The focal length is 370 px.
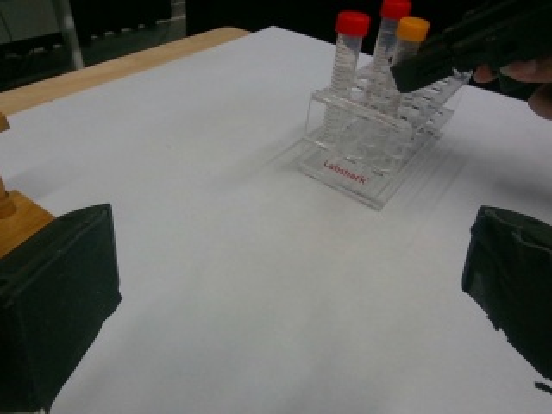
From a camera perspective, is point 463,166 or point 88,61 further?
point 88,61

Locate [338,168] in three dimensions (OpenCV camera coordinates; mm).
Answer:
(50, -31, 307)

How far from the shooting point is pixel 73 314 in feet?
0.231

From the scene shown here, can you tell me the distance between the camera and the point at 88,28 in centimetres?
201.1

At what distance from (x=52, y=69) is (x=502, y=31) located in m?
2.017

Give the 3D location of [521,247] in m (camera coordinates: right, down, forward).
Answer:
(0.048, 0.008, 0.076)

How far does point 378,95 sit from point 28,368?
0.968 ft

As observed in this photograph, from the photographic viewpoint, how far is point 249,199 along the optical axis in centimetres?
29.4

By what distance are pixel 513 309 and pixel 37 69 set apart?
2.150m

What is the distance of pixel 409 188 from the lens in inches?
12.94

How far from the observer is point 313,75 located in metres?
0.496

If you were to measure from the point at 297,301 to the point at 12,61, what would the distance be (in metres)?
2.173

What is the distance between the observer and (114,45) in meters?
2.061

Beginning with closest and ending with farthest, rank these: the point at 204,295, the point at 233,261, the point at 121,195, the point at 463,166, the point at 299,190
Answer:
the point at 204,295
the point at 233,261
the point at 121,195
the point at 299,190
the point at 463,166

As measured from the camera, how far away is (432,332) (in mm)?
223

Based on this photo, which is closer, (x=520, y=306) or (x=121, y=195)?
(x=520, y=306)

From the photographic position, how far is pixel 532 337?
0.248ft
